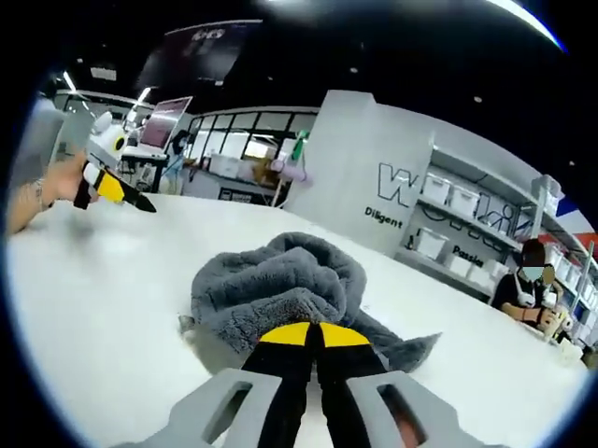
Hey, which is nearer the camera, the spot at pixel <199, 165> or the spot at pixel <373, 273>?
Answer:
the spot at pixel <373, 273>
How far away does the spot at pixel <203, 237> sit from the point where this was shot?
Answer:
around 1.2 feet
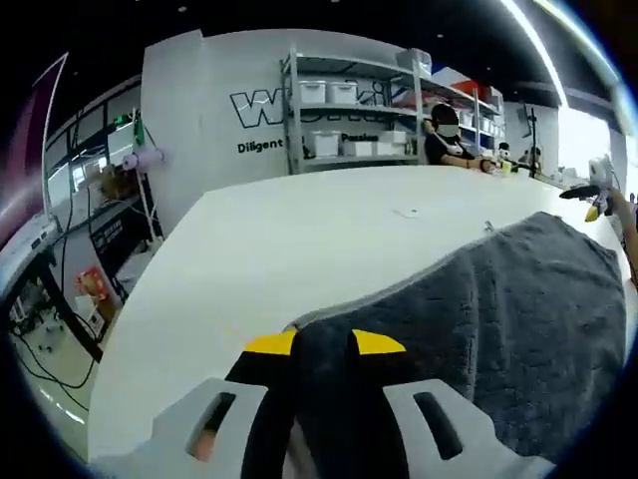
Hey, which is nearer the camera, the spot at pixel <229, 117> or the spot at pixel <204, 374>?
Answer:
the spot at pixel <204, 374>
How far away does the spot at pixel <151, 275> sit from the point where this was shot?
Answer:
around 0.8 feet
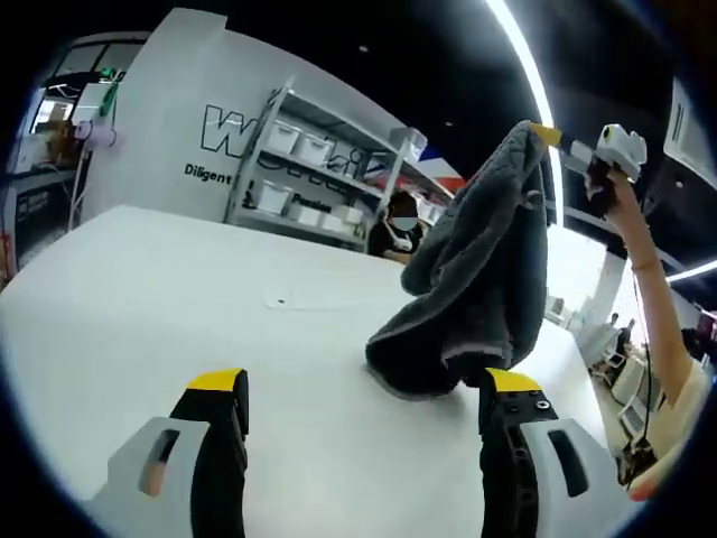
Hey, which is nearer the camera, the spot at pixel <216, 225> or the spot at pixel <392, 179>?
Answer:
the spot at pixel <216, 225>
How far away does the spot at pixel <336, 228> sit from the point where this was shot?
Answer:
around 8.2 feet
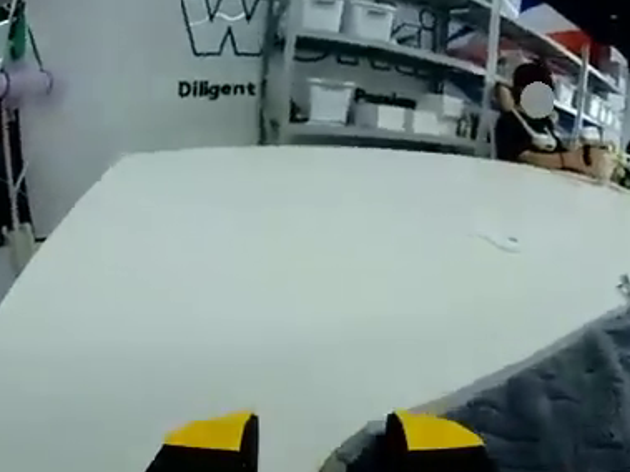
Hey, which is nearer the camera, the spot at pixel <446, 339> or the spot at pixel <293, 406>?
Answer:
the spot at pixel <293, 406>
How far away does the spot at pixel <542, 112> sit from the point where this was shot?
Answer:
around 4.5 feet
